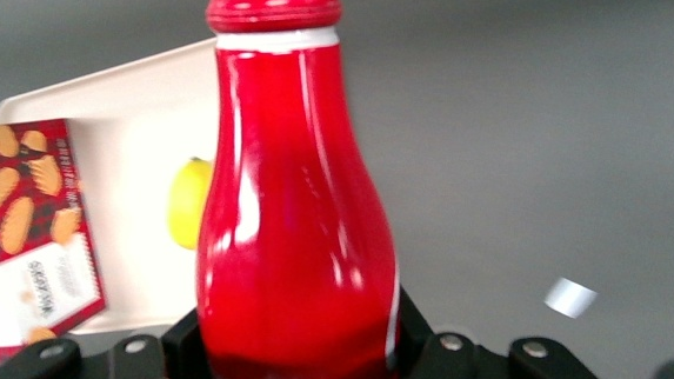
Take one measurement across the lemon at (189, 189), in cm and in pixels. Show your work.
True span ~ 7.9 cm
Opposite edges: (177, 243), (196, 158)
Apparent span = sqrt((196 - 177)**2 + (243 - 158)**2) = 87 px
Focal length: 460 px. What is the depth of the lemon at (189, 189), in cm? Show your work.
Depth = focal length * true span / apparent span = 460 * 7.9 / 87 = 41.8 cm
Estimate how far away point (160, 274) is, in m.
0.46
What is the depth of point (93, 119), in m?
0.46
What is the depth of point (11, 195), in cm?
40.3
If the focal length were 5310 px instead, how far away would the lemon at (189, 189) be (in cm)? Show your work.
Depth = focal length * true span / apparent span = 5310 * 7.9 / 87 = 482.2 cm
